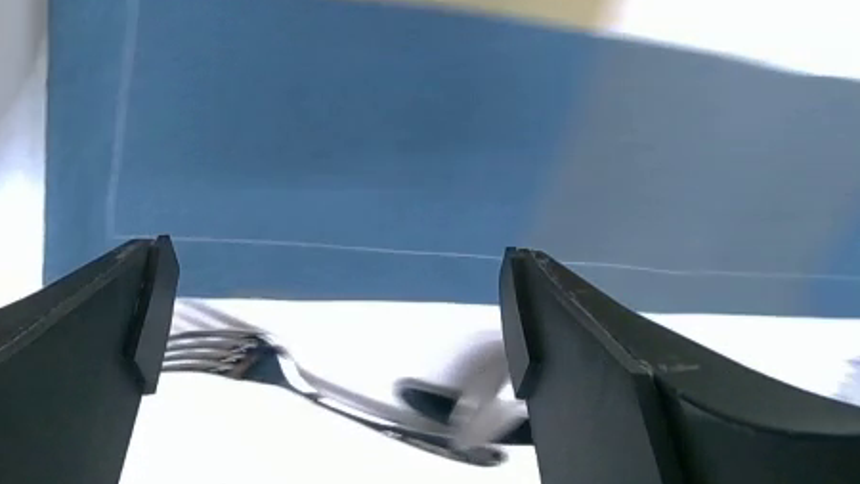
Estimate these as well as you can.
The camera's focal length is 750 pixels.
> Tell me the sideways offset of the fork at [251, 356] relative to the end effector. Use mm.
36 mm left
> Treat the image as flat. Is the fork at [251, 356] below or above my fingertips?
below
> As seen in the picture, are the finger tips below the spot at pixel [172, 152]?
yes
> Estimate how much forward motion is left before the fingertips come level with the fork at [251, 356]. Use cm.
about 4.4 cm
